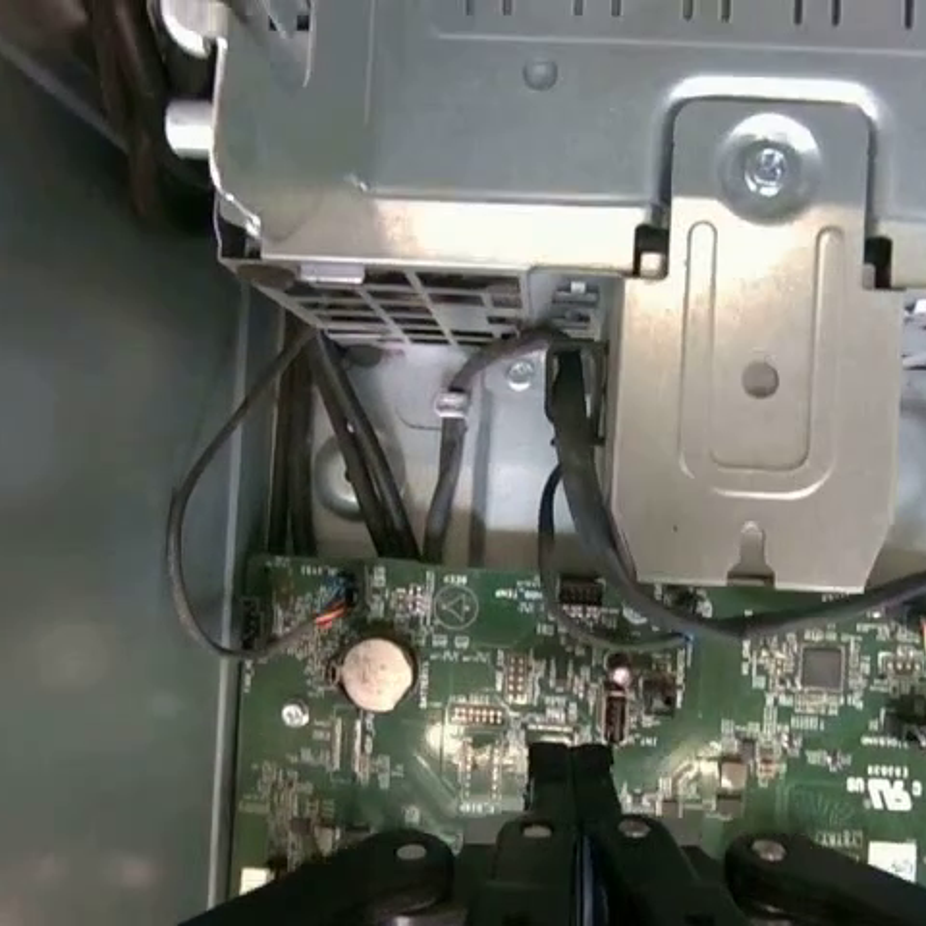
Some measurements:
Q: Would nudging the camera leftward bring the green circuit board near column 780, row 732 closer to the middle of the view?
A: No
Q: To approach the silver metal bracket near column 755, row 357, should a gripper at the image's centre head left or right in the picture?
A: Right
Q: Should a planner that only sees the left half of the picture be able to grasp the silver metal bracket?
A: No
